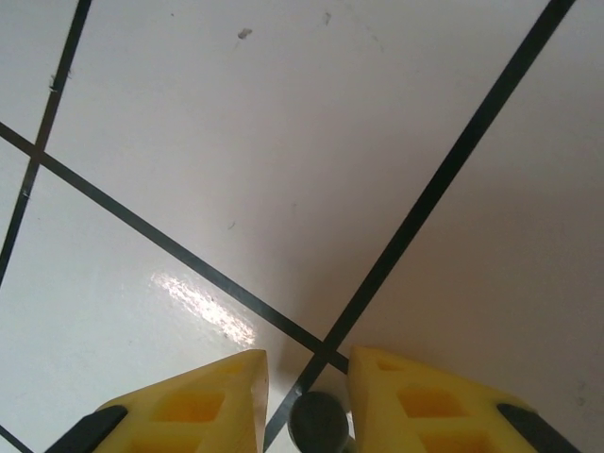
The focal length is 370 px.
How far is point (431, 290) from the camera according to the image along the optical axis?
0.279 ft

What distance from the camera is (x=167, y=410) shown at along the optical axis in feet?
0.220

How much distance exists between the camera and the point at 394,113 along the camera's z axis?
0.264 feet

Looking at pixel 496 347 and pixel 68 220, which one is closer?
pixel 496 347

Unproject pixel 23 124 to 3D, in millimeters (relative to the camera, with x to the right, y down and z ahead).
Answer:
(-81, -31, 107)

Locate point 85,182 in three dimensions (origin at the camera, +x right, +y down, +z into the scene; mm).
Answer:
(-62, -14, 105)

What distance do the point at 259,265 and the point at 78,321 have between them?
0.065 metres

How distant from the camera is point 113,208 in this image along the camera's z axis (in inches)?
4.10

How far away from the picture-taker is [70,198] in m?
0.108

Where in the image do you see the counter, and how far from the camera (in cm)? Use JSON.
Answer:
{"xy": [236, 142], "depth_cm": 9.1}

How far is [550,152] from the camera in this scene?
0.074 m

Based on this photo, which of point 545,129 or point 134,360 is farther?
point 134,360

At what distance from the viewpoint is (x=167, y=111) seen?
0.095 m

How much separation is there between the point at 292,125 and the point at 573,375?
3.28 inches

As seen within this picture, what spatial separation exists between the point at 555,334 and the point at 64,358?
13.8 centimetres

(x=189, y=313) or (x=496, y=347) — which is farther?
(x=189, y=313)

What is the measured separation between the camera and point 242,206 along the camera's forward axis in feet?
0.307

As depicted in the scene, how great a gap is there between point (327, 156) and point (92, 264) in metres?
0.077
